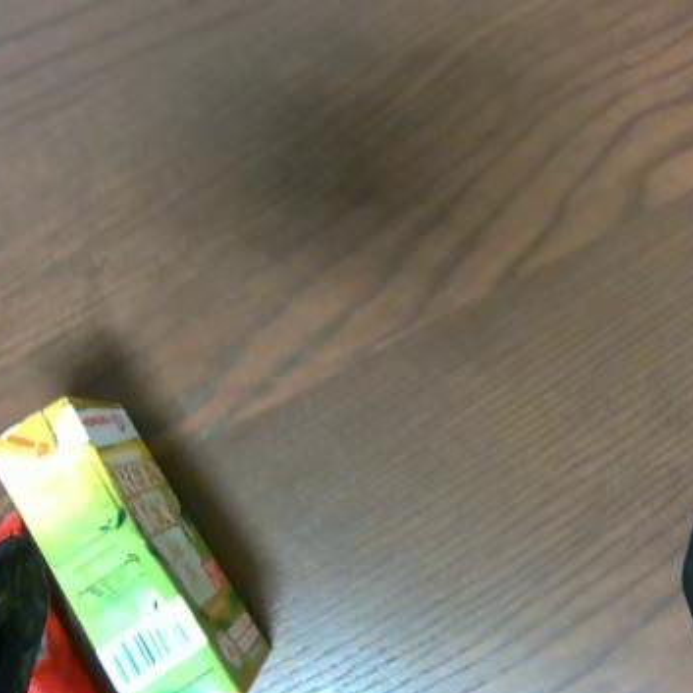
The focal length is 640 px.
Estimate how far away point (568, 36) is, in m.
0.317
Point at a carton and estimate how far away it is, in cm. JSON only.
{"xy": [179, 644], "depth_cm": 22.8}
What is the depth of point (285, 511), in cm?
28.8
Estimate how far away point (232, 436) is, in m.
0.295
